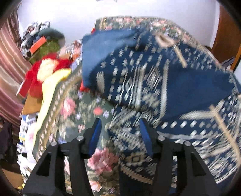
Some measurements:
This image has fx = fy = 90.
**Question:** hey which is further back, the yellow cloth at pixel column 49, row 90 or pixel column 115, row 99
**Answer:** yellow cloth at pixel column 49, row 90

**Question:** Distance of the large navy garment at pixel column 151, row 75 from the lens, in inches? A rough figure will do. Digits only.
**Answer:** 8

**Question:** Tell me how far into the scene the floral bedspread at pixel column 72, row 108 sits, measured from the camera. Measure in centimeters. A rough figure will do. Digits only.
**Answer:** 21

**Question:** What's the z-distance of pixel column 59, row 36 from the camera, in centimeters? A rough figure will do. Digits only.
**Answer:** 98

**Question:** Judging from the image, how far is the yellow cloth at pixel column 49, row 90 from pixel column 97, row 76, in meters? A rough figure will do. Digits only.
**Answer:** 0.22

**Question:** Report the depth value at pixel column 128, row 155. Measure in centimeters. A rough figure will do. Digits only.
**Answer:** 14

